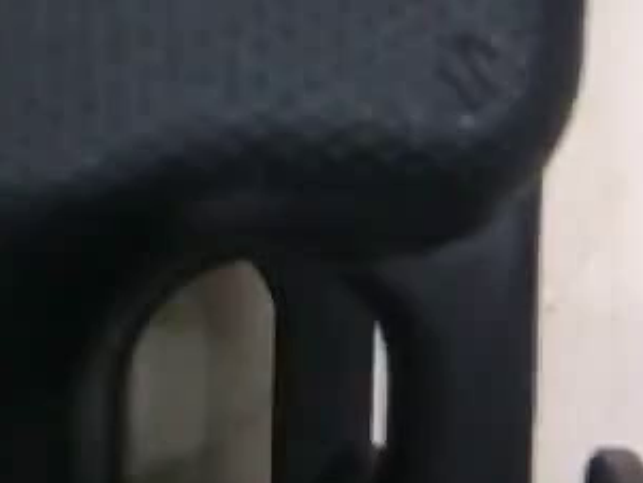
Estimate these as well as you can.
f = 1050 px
depth of point (637,75)

8.6 inches

Find the distance between point (212,370) and the camera.

6.9 inches

Which is nearer to the camera, would you say: point (607,97) or point (421,432)?

Point (421,432)

Range to point (616,332)?

8.5 inches

Work out how far point (592,343) is from the camera's viewpoint.

8.4 inches

please estimate depth for point (601,306)

8.4 inches

